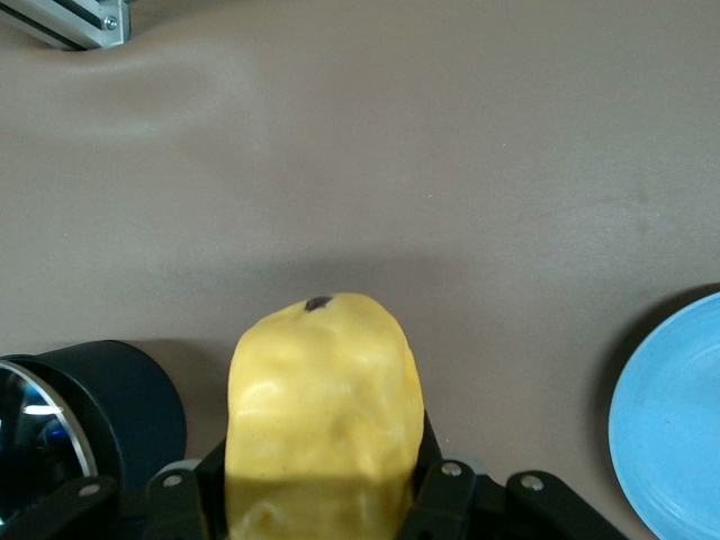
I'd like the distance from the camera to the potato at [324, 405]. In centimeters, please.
11.0
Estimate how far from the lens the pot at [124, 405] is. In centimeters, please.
32.0
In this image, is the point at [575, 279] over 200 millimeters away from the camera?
Yep.
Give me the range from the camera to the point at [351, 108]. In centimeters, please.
34.0
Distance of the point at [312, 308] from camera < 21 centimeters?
Yep.
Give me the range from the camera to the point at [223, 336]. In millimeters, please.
374
